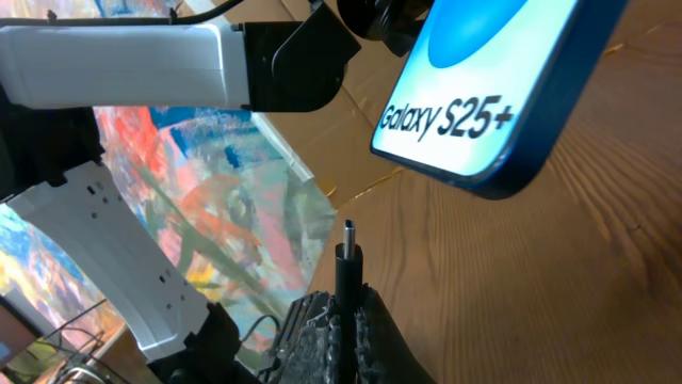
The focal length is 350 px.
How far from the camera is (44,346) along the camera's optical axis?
132.4cm

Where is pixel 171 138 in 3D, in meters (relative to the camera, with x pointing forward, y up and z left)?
(0.959, 0.145, 0.464)

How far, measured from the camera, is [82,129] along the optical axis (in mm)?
308

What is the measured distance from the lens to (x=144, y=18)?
22.5cm

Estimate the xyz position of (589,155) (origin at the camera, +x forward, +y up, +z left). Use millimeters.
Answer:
(443, 45, -326)

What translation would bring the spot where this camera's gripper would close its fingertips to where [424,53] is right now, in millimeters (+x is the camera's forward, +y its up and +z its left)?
(17, 79, -28)

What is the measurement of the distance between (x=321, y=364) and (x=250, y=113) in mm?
868

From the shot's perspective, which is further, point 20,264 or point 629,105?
point 20,264

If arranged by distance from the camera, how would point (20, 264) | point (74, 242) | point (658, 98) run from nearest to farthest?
point (74, 242) < point (658, 98) < point (20, 264)

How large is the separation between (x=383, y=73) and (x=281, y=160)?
348 mm

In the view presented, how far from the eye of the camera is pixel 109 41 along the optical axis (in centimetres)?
22.1

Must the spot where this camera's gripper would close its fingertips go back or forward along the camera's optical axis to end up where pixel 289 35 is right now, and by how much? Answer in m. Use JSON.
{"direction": "forward", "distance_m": 0.117}

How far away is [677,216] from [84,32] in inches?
19.27

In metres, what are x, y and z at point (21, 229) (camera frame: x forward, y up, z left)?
(1.120, -0.130, 1.033)

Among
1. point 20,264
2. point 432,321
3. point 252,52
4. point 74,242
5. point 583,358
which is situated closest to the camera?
point 252,52

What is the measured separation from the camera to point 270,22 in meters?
0.212

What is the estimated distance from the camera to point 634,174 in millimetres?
371

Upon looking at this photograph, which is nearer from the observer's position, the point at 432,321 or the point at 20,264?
the point at 432,321

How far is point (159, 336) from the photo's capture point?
0.330 m

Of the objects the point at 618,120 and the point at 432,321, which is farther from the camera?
the point at 618,120

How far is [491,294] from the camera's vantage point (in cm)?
36.7

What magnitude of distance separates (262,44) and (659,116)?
483 millimetres

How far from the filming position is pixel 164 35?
219 mm

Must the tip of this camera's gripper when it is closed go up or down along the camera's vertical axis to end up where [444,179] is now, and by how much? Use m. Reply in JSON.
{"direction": "up", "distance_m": 0.037}

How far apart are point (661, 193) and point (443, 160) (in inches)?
15.33

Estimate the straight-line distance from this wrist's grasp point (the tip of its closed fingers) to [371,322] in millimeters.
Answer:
22
